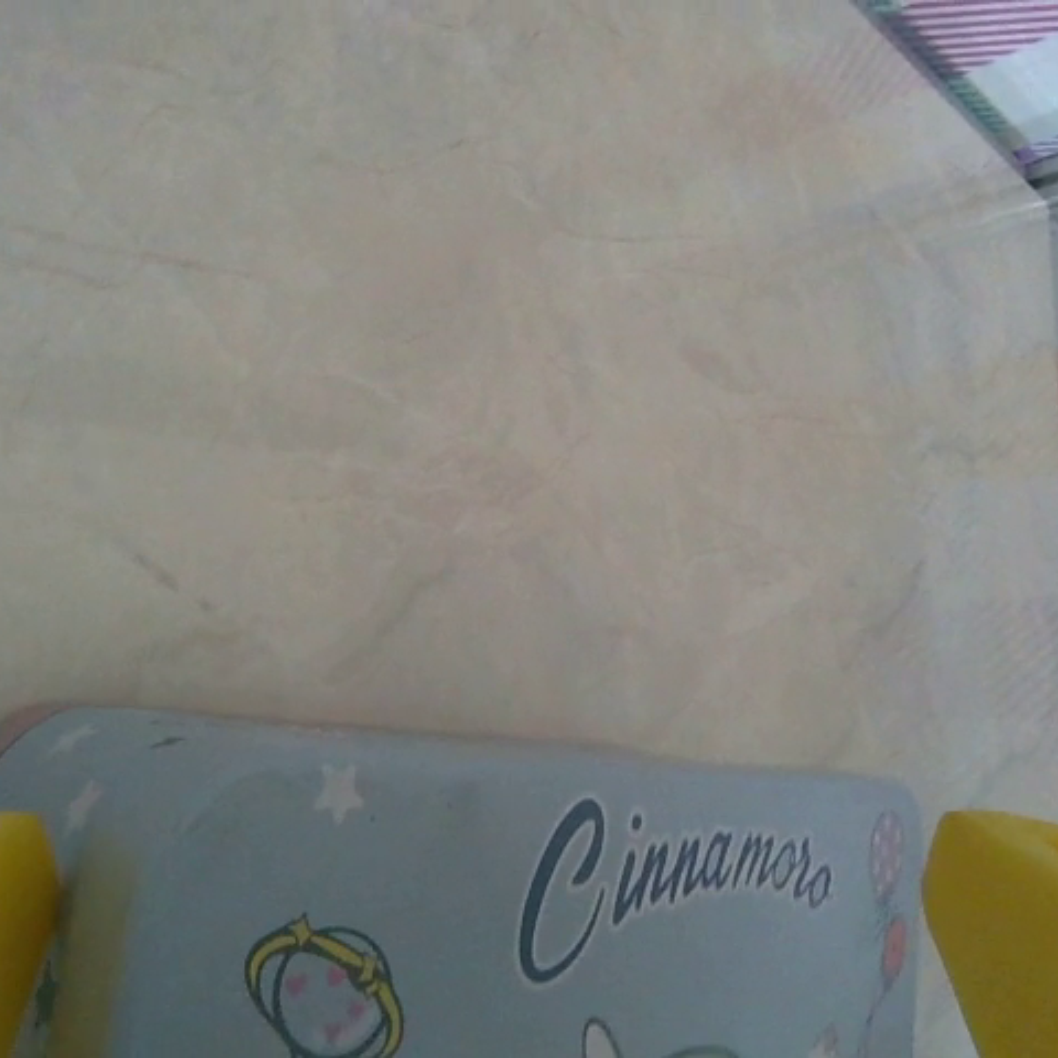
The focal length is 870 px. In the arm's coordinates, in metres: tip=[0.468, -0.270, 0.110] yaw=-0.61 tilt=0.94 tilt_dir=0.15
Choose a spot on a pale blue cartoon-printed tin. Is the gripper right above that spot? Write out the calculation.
Pale blue cartoon-printed tin: pixel (292, 893)
Going straight down, the gripper lands at: (430, 845)
Offset right in the picture ≈ -0.018 m
Offset up in the picture ≈ -0.003 m
Picture right, in the arm's axes = (cos(yaw), sin(yaw)) = (cos(-0.61), sin(-0.61)) = (0.820, -0.573)
Picture up, in the arm's axes = (-sin(yaw), cos(yaw)) = (0.573, 0.820)
Move = offset right × picture right + offset up × picture up = -0.018 × (0.820, -0.573) + (-0.003) × (0.573, 0.820) = (-0.016, 0.008) m
Goal = tip + move = (0.468, -0.270) + (-0.016, 0.008) = (0.452, -0.262) m
Length of the move = √((-0.016)² + 0.008²) = 0.018 m
Lined up (within 0.02 m)? 0.018 < 0.02, so yes
